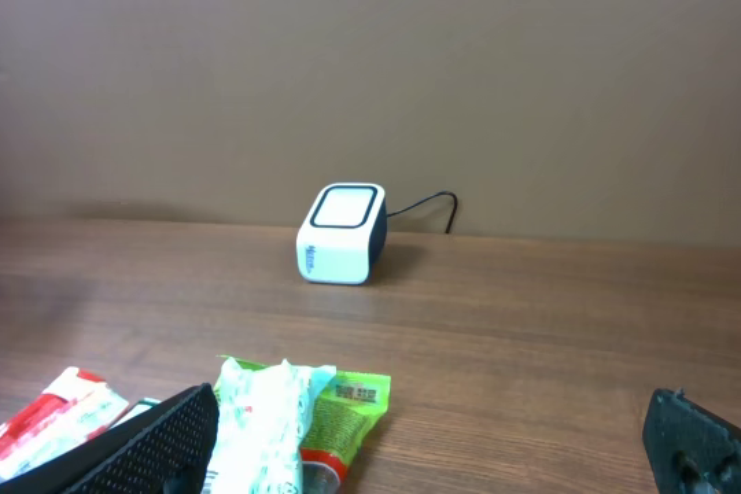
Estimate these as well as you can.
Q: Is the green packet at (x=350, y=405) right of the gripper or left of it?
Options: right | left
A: left
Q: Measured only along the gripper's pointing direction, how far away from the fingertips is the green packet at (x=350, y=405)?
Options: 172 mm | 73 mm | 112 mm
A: 172 mm
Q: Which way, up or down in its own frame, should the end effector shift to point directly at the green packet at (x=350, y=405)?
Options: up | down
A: down
